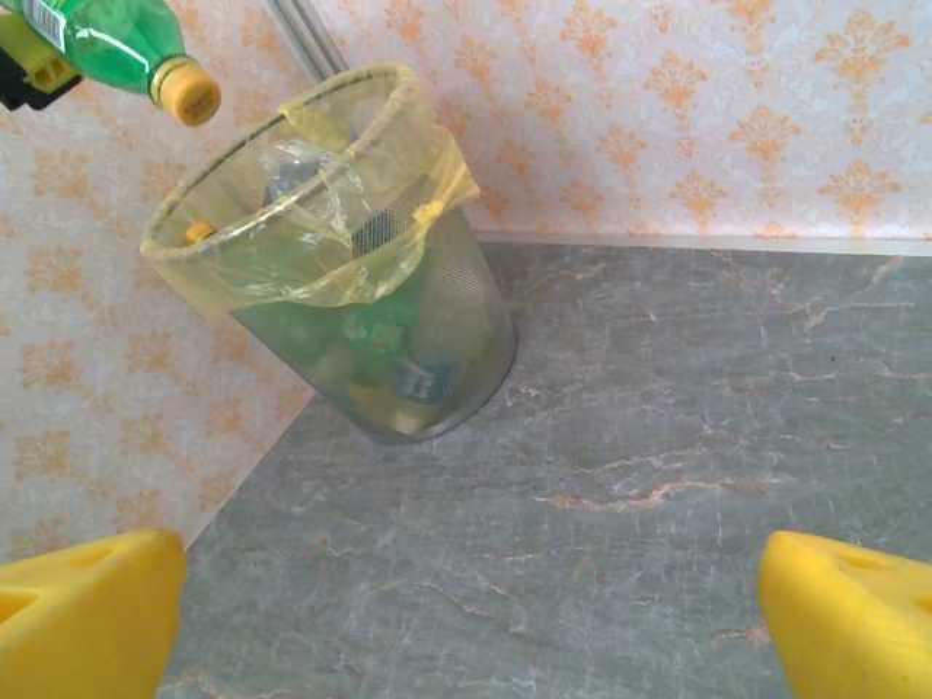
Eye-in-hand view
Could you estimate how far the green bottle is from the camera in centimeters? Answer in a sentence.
The camera is 28.7 cm from the green bottle.
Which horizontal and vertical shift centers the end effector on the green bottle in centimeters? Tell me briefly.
17.7 cm left and 8.4 cm up in the gripper's frame.
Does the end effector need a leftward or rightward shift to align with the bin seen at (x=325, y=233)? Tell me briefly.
Hmm, left.
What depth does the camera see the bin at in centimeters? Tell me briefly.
Estimated at 38.7 cm.
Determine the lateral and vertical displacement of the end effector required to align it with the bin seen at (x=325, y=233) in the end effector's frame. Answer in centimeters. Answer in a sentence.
To line the gripper up with the bin seen at (x=325, y=233) in its own frame, it should move 10.0 cm left and 2.9 cm down.
